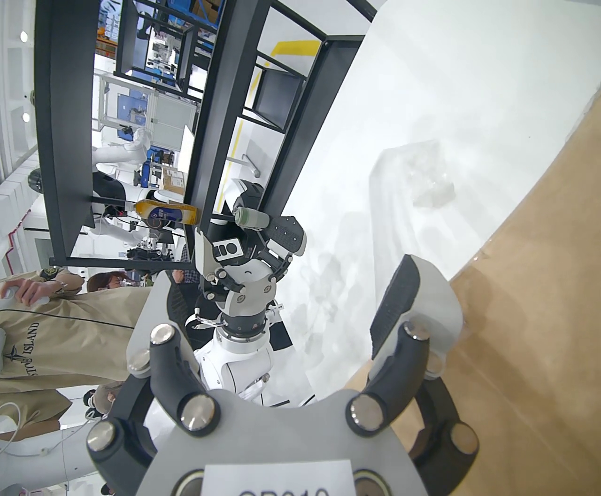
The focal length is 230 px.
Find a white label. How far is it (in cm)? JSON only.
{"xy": [310, 477], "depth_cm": 5.0}
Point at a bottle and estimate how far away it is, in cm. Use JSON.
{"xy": [149, 209], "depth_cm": 67.9}
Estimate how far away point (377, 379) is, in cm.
6.4
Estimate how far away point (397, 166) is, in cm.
31.1
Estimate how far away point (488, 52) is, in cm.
21.5
